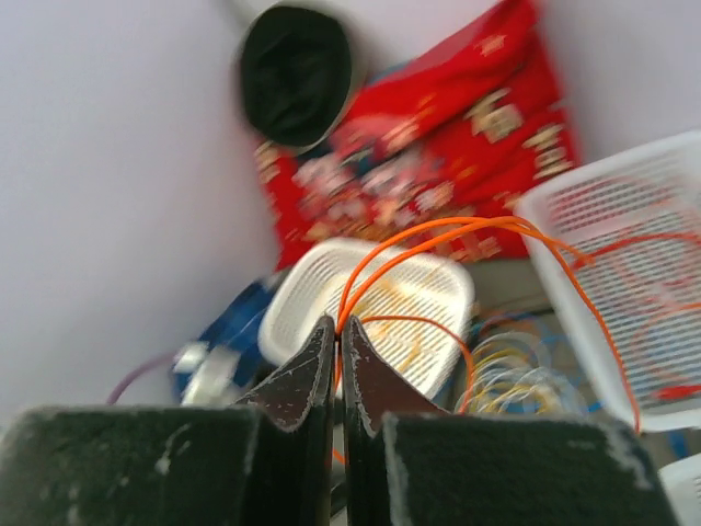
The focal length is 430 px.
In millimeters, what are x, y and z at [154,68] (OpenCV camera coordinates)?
(-344, -349, 749)

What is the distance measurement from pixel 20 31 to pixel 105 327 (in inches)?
18.89

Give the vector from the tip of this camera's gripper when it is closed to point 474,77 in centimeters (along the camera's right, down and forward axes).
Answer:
(16.5, -26.6, 40.6)

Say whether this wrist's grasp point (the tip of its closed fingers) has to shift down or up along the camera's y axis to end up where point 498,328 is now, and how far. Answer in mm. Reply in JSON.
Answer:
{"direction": "down", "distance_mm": 72}

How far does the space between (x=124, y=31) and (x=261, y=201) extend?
1.321ft

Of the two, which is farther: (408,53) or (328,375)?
(408,53)

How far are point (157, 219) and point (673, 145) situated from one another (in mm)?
833

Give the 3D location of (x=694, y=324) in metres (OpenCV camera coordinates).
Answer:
(0.422, 0.071, 0.520)

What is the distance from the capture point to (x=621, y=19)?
1.720 ft

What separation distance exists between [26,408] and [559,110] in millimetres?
955

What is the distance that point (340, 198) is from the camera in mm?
778

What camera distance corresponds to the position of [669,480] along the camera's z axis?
386mm

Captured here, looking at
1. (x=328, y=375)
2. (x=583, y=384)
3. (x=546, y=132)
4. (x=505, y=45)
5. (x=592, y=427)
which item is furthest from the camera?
(x=546, y=132)

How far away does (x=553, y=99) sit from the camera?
57.5 centimetres

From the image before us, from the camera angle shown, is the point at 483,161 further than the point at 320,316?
No

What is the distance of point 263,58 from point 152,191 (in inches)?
12.53

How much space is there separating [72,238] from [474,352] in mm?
676

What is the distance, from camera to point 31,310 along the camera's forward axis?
688 millimetres

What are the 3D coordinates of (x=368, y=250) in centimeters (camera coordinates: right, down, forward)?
(3.2, -2.8, 75.2)

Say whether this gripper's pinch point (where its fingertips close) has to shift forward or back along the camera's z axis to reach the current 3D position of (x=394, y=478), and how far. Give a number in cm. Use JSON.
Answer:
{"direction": "back", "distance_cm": 11.6}

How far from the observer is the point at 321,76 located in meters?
0.76

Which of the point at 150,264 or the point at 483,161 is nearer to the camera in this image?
the point at 483,161

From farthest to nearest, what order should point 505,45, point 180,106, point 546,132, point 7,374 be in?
1. point 180,106
2. point 7,374
3. point 546,132
4. point 505,45

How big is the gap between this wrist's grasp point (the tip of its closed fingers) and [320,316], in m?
0.69

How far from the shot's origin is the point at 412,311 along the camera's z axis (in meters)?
0.73

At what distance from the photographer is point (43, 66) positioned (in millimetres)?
633

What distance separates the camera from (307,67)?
0.77 m
